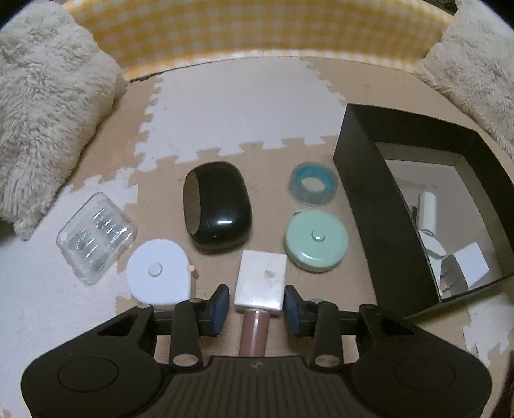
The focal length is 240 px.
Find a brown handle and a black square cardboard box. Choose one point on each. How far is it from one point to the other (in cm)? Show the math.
Brown handle: pixel (256, 320), depth ≈ 13.9 cm
Black square cardboard box: pixel (389, 230), depth ≈ 14.0 cm
Offset in the image plane ≈ 10.3 cm
Depth offset = 14.0 - 13.9 = 0.1 cm
Straight-line distance = √(offset in the image plane² + depth offset²) = √(10.3² + 0.1²) = 10.3 cm
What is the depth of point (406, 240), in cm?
12.1
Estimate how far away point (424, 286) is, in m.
0.10
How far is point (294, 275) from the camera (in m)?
0.17
